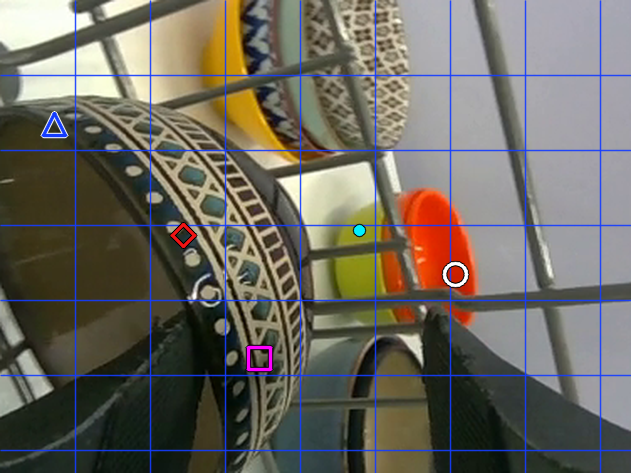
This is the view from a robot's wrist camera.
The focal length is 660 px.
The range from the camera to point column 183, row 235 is 14.3cm.
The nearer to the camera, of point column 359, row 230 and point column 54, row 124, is point column 54, row 124.
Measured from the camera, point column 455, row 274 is 54.6cm away.
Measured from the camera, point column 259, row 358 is 15.3cm away.
